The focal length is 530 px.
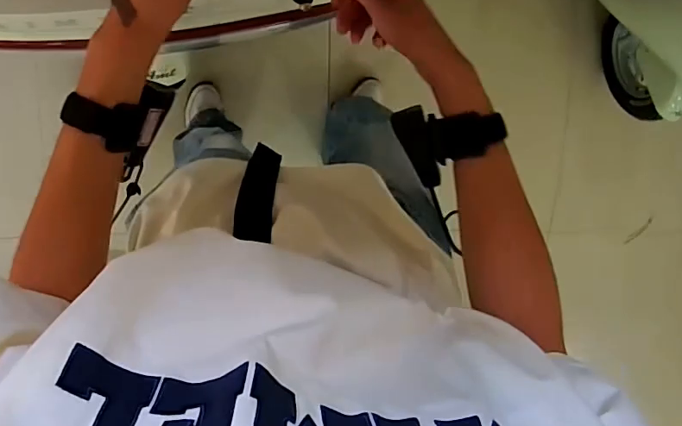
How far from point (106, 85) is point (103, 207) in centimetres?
9.2

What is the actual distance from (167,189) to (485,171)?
289 millimetres

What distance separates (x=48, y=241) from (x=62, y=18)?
340 mm

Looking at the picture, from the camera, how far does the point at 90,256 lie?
354 millimetres

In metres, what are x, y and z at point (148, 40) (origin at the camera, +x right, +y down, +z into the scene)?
(-0.126, -0.123, 0.335)

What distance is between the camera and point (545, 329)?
418 mm

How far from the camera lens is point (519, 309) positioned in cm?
42.5

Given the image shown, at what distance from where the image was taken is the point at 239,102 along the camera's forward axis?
1.487 m

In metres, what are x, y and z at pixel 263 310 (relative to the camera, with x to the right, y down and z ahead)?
(-0.042, 0.053, 0.286)

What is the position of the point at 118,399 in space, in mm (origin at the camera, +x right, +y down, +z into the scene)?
(-106, 90, 229)

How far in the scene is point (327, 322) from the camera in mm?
292

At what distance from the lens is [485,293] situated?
0.438 metres

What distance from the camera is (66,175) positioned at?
33.7cm

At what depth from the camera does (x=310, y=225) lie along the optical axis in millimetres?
420

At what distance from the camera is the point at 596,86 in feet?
5.500
